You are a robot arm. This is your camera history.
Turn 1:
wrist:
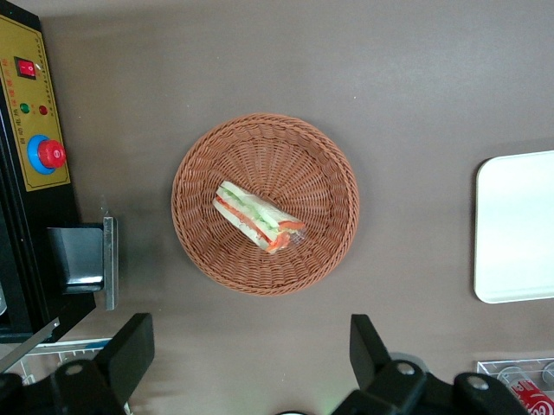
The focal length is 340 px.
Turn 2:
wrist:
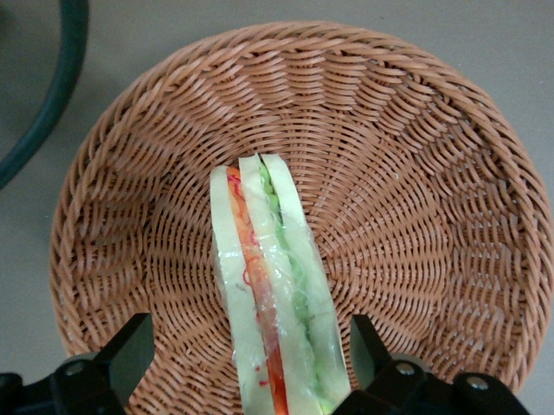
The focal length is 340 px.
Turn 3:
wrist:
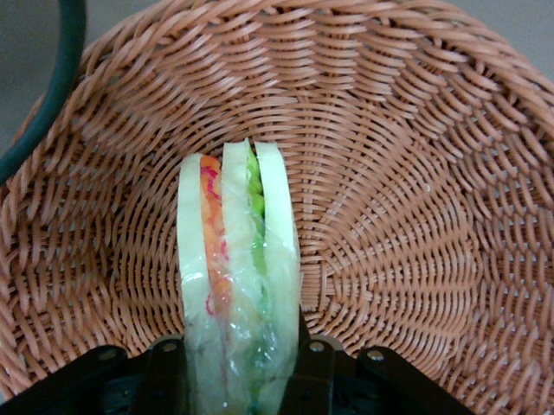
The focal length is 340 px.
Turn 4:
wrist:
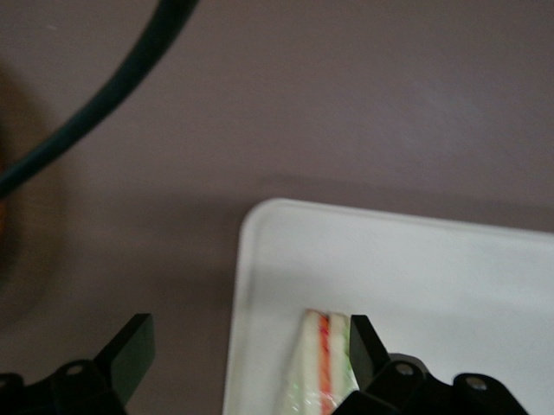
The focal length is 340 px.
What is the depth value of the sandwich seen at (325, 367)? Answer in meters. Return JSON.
{"answer_m": 0.279}
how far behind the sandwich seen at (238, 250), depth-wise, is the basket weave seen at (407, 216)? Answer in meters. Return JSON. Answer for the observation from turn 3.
{"answer_m": 0.058}
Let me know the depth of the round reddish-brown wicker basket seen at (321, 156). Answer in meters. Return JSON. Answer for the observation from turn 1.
{"answer_m": 0.522}
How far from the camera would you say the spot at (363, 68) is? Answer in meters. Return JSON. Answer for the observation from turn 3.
{"answer_m": 0.167}
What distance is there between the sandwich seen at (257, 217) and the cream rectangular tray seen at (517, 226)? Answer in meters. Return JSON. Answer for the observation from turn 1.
{"answer_m": 0.448}
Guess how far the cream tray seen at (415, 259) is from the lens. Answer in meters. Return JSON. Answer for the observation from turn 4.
{"answer_m": 0.273}
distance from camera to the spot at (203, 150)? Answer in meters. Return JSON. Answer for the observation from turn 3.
{"answer_m": 0.188}
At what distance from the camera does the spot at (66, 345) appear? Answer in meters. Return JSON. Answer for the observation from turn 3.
{"answer_m": 0.177}
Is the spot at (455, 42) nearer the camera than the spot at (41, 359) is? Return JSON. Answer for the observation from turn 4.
{"answer": true}
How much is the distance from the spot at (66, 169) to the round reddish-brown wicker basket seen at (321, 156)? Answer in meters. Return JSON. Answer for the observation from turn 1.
{"answer_m": 0.418}
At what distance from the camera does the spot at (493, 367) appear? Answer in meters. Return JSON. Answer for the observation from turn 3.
{"answer_m": 0.186}
